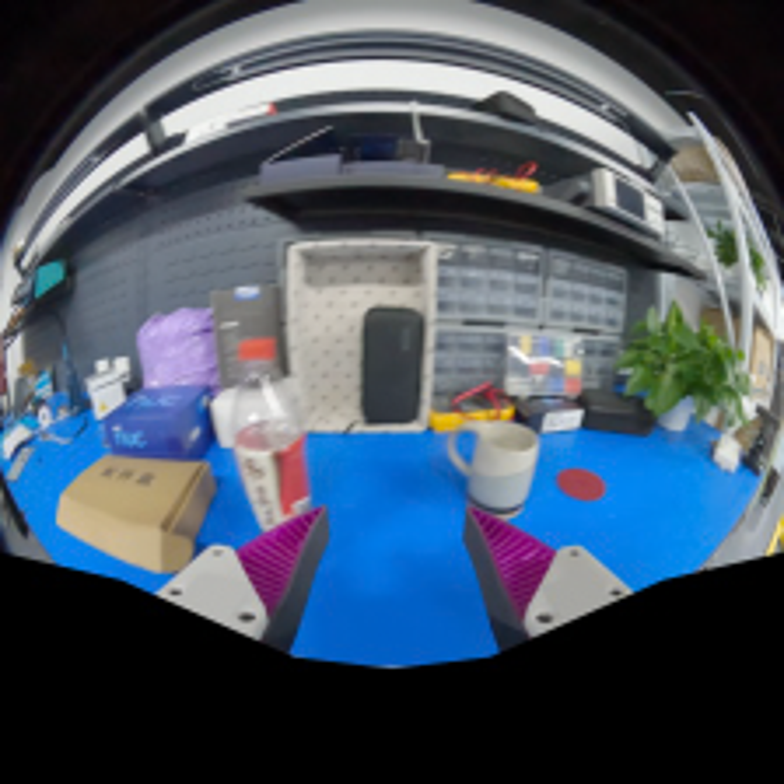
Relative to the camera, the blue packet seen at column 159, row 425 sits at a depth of 36.7 cm.
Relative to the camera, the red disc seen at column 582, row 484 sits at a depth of 39.4 cm.
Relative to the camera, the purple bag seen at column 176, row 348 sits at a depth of 50.8 cm.
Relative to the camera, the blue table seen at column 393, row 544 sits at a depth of 31.4 cm.
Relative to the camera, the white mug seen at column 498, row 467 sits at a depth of 32.5 cm.
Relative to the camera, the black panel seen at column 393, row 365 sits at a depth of 53.6 cm.
